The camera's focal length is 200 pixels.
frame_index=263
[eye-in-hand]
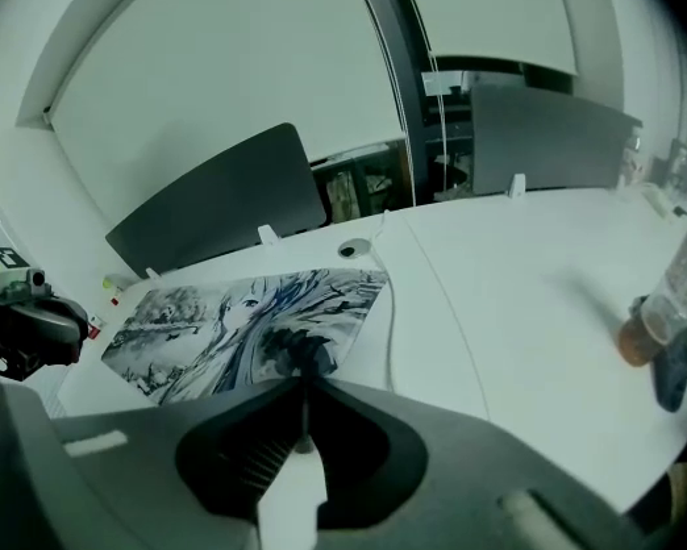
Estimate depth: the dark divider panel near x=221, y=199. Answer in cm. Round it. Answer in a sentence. Seen from the camera, the dark divider panel near x=221, y=199 lies at a depth of 40 centimetres.
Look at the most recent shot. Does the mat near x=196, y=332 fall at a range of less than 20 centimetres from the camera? no
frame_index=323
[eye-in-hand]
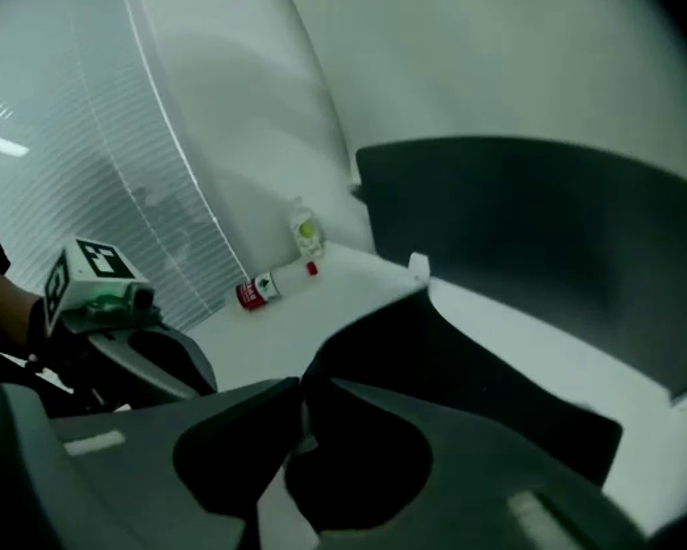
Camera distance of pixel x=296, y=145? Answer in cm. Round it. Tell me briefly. Along the camera's viewing axis, pixel x=296, y=145 is 48 centimetres out.
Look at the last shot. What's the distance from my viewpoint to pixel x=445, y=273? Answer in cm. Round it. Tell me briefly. The distance from the camera to pixel x=445, y=273 is 34 centimetres.
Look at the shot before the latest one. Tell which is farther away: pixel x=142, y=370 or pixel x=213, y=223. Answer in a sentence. Out of pixel x=142, y=370 and pixel x=213, y=223, the one further from the camera is pixel x=213, y=223.
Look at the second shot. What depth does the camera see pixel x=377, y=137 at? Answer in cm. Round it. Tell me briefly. The range from the camera to pixel x=377, y=137 is 45 centimetres.
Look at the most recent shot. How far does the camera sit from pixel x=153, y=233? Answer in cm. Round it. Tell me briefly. The photo places pixel x=153, y=233 at a depth of 34 centimetres.
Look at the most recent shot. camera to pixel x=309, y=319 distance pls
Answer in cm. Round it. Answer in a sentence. The estimated depth of pixel x=309, y=319 from the camera is 38 centimetres.
